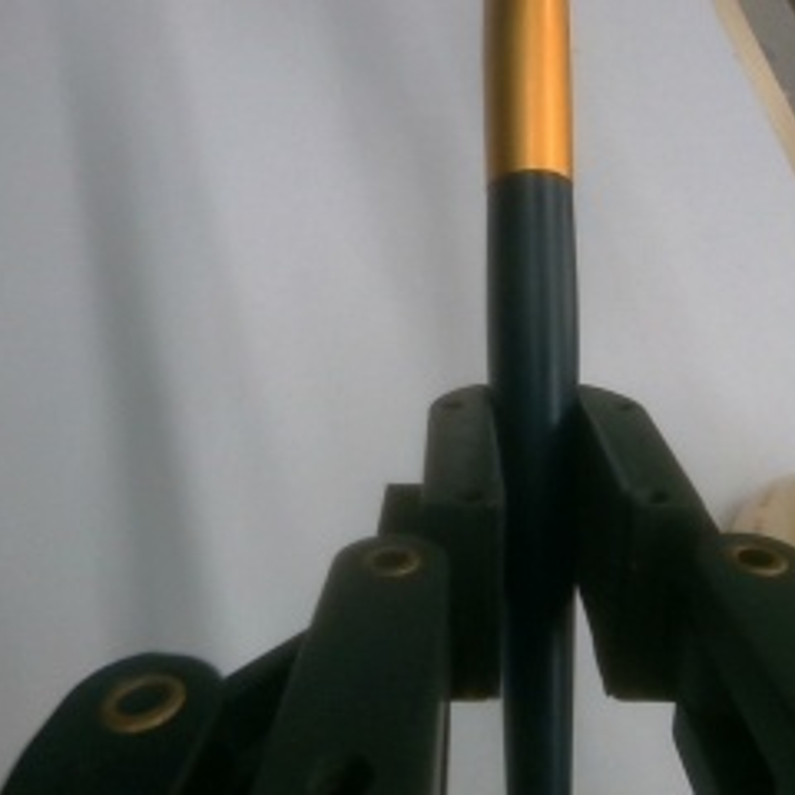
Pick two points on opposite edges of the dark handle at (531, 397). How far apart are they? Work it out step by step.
True size ≈ 1.1 cm
Edges: (492, 397), (578, 397)
Apparent size = 578 − 492 = 86 px
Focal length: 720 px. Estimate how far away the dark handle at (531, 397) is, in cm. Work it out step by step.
Distance from the camera = focal length × true size / apparent size = 720 × 1.1 / 86 = 9.2 cm
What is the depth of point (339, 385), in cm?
19.7
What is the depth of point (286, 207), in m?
0.209
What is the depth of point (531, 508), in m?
0.090
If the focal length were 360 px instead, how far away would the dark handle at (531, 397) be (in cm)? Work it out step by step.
Distance from the camera = focal length × true size / apparent size = 360 × 1.1 / 86 = 4.6 cm
